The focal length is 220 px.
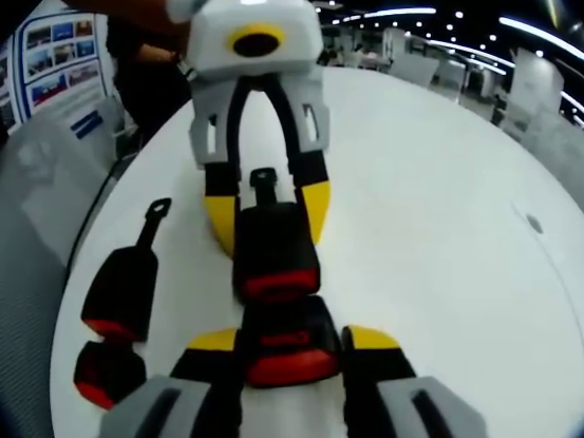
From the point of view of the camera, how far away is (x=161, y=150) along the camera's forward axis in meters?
0.331

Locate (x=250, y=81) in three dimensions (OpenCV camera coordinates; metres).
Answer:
(-0.028, -0.096, 0.133)

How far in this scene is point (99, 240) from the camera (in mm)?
182

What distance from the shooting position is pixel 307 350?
0.285 ft

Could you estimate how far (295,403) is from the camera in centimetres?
9.2

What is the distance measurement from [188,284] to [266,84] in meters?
0.154

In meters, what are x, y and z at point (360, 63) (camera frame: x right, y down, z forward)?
(1.599, -3.630, 4.105)

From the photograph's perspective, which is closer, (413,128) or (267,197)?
(267,197)

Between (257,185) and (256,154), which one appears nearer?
(257,185)

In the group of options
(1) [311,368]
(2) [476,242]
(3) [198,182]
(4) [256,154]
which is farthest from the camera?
(4) [256,154]

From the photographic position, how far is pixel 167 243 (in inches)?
7.00

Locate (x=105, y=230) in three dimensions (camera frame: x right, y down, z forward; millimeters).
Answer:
(-217, 9, 193)

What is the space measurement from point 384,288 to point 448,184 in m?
0.200

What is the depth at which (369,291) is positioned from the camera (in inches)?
5.63

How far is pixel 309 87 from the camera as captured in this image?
5.26 inches

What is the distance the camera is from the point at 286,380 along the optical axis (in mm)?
81

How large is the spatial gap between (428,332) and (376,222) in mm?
107

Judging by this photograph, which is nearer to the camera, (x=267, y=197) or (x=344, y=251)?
(x=344, y=251)

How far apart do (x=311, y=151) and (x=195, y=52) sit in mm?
101

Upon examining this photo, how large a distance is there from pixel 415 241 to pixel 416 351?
0.098m

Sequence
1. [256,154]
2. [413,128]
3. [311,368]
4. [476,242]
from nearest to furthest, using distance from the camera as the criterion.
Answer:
[311,368] → [476,242] → [256,154] → [413,128]

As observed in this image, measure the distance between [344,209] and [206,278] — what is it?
0.134 metres

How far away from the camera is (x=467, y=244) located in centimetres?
17.0
